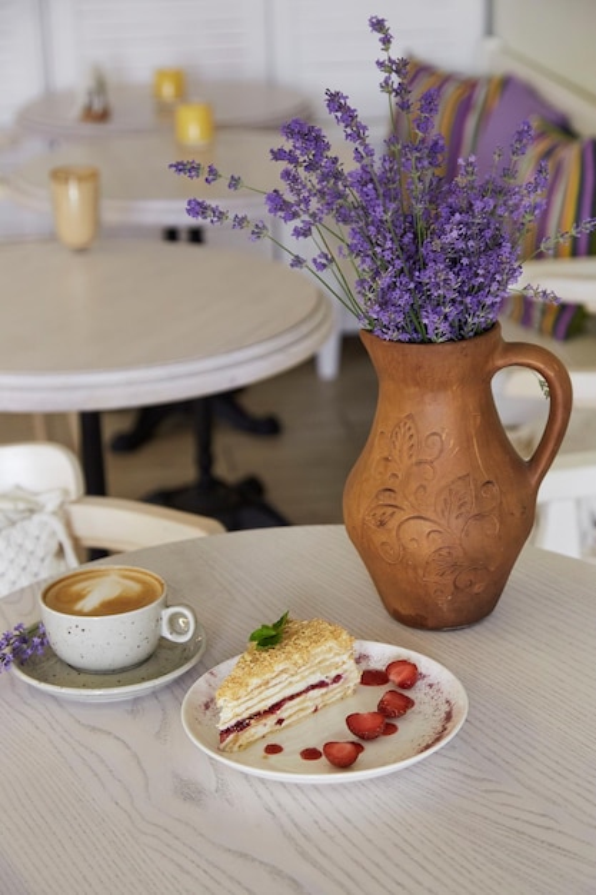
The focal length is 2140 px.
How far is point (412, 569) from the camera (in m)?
1.74
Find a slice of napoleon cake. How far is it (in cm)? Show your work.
Position in the image: (285, 679)
Edges: (219, 727), (348, 634)
Size in the image = √((348 - 219)² + (727 - 634)²) = 159 px
Real size ≈ 12.0 cm
Depth = focal length × real size / size in the image = 2140 × 12.0 / 159 = 161.5 cm
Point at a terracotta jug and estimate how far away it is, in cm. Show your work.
Position in the image: (446, 478)
Edges: (420, 626), (469, 340)
Size in the image = √((469 - 420)² + (626 - 340)²) = 290 px
Real size ≈ 23.3 cm
Depth = focal length × real size / size in the image = 2140 × 23.3 / 290 = 171.9 cm
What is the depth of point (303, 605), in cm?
182.8
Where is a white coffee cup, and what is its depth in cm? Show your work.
Position in the image: (110, 616)
Edges: (42, 616), (195, 618)
Size in the image = √((195 - 42)² + (618 - 616)²) = 153 px
Real size ≈ 12.1 cm
Depth = focal length × real size / size in the image = 2140 × 12.1 / 153 = 169.2 cm
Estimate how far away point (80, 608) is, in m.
1.71
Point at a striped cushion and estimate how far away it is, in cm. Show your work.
Position in the image: (453, 107)
Edges: (416, 59), (475, 147)
Size in the image = √((475 - 416)² + (147 - 59)²) = 106 px
Real size ≈ 20.8 cm
Depth = focal length × real size / size in the image = 2140 × 20.8 / 106 = 419.9 cm
